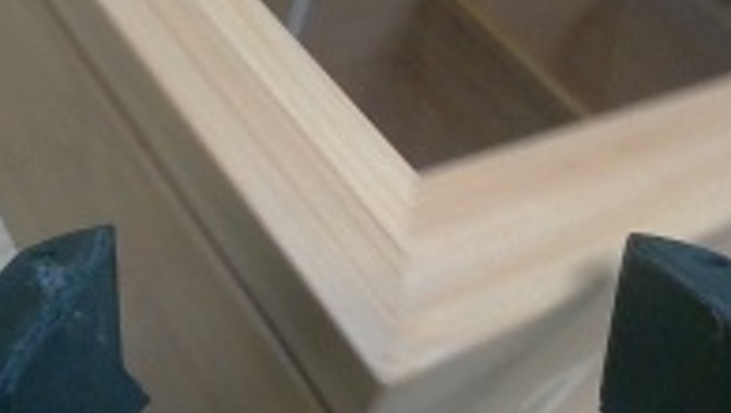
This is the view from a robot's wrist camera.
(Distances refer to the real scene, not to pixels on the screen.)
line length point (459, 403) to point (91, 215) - 69 millimeters.
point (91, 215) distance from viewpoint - 130 millimeters.
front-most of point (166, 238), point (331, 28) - Point (166, 238).
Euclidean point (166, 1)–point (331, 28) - 67 millimeters.
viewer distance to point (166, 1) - 102 millimeters.
